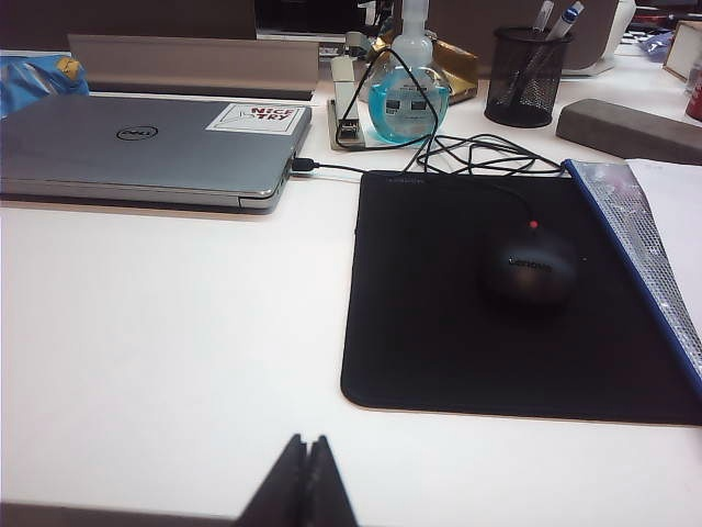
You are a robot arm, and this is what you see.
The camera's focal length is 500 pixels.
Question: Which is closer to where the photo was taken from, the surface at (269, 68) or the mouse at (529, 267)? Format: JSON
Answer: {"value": "mouse at (529, 267)"}

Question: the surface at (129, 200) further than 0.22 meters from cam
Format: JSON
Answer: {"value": true}

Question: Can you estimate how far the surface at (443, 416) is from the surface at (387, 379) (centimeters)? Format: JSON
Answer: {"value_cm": 3.5}

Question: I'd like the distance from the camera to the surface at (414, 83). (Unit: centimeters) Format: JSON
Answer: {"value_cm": 51.2}

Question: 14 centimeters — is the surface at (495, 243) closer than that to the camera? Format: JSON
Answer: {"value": false}

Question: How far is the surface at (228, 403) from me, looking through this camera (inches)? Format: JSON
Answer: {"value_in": 10.2}

